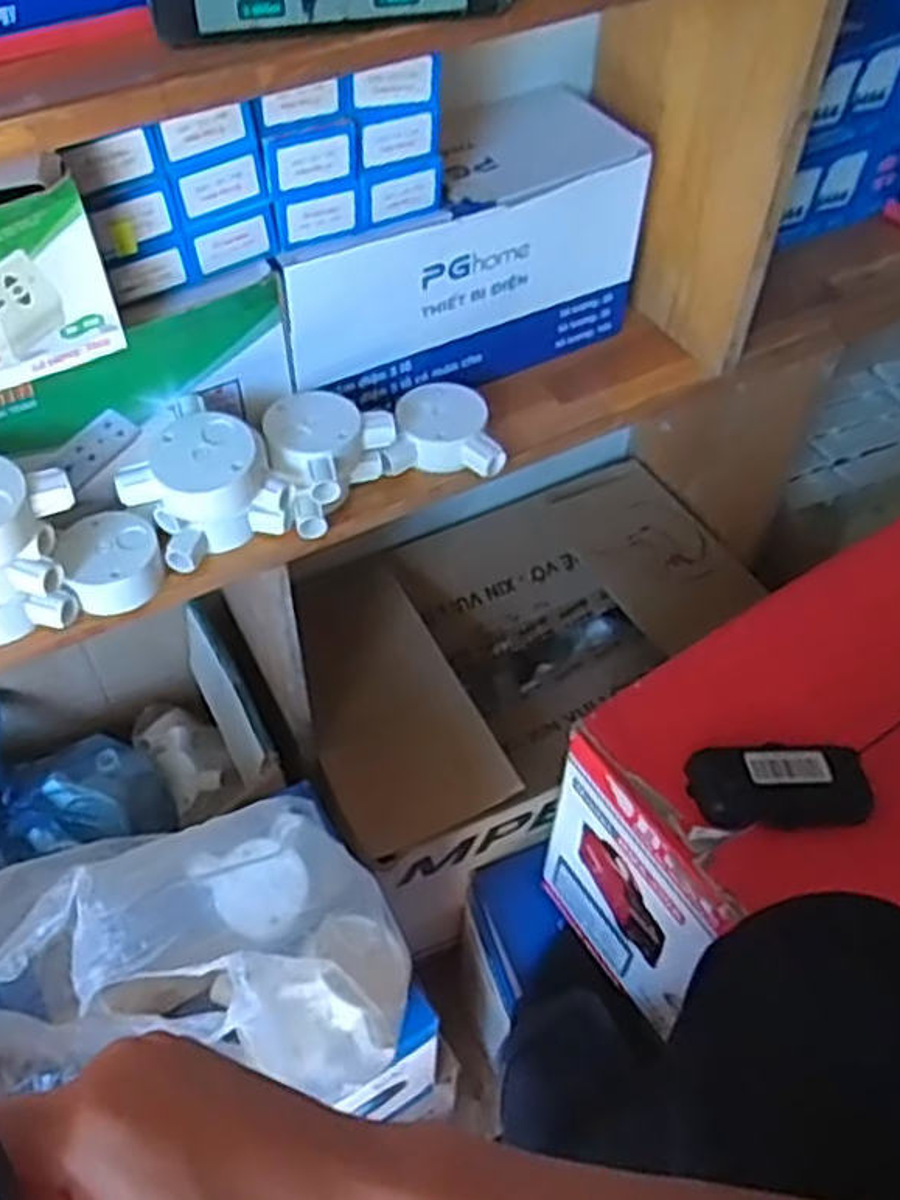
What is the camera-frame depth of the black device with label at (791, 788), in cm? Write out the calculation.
Opposite edges: (686, 789), (872, 789)
Actual size parallel to the image plane ≈ 11.7 cm
Size in pixels = 872 - 686 = 186 px
Focal length ≈ 960 px
Distance = focal length · actual size / size in pixels = 960 · 11.7 / 186 = 60.4 cm
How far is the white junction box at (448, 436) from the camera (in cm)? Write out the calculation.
Opposite edges: (390, 451), (506, 452)
Actual size parallel to the image plane ≈ 8.3 cm
Size in pixels = √((506 - 390)² + (452 - 451)²) = 116 px
Distance = focal length · actual size / size in pixels = 960 · 8.3 / 116 = 68.7 cm
